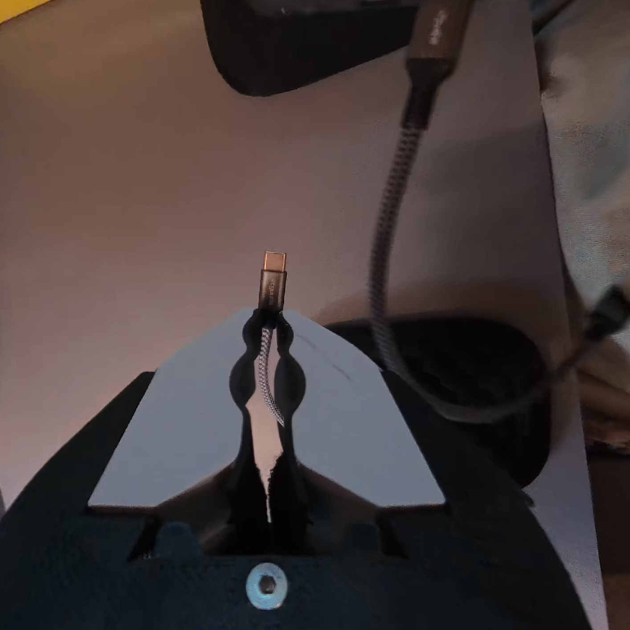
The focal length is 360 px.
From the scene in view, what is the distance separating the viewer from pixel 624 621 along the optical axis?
0.985m

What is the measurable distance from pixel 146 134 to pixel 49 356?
235 mm

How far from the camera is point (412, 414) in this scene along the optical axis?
0.275 feet

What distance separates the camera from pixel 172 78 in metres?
0.291

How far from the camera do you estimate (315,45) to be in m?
0.254

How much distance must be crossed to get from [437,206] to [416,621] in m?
0.255

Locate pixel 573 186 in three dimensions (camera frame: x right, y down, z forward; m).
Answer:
(0.144, -0.071, 0.230)

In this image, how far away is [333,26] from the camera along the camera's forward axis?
24.9 centimetres

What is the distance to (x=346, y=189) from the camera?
0.896 feet

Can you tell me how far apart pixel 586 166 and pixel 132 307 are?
0.335m

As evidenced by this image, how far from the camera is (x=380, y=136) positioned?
0.267m

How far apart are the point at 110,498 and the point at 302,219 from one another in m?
0.247

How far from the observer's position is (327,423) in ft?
0.259

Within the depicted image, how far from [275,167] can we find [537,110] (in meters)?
0.169

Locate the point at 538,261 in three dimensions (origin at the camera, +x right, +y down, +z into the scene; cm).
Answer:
(14.1, -3.3, 25.5)

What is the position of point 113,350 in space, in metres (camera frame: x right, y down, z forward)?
(-0.194, 0.034, 0.319)

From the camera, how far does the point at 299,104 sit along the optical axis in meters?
0.275
